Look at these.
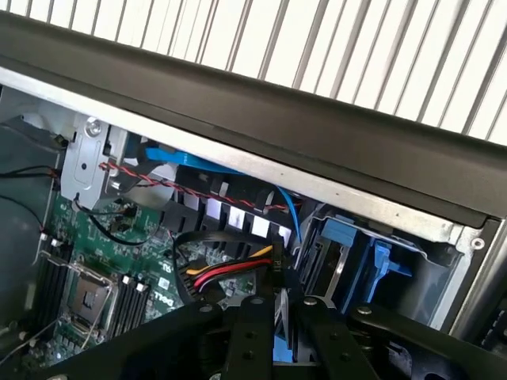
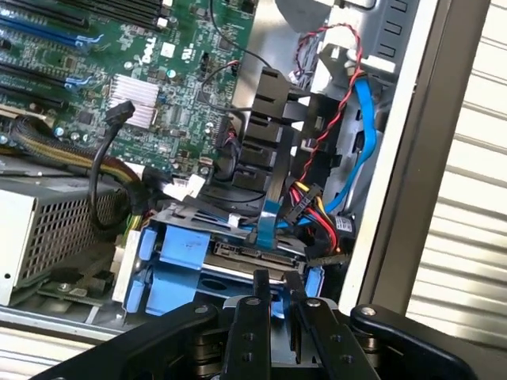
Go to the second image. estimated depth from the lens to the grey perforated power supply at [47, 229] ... 190 mm.
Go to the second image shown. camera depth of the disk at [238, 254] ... 197 mm.
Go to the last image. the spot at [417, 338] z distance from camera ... 86 mm.
